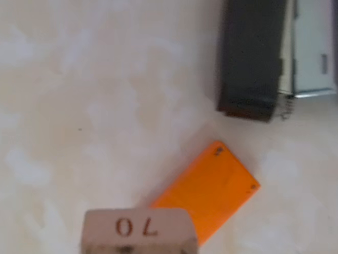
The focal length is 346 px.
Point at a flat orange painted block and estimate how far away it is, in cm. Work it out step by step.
Pixel: (217, 184)
Edge pixels: (182, 171), (229, 218)
Size in pixels = sqrt((229 - 182)**2 + (218 - 171)**2) = 66 px
Actual size ~ 3.1 cm
Distance from the camera = focal length * actual size / size in pixels = 346 * 3.1 / 66 = 16.3 cm
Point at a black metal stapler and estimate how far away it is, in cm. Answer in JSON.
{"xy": [314, 7], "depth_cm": 14.5}
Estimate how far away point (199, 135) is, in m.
0.176
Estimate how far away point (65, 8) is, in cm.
17.4
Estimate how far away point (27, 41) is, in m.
0.177
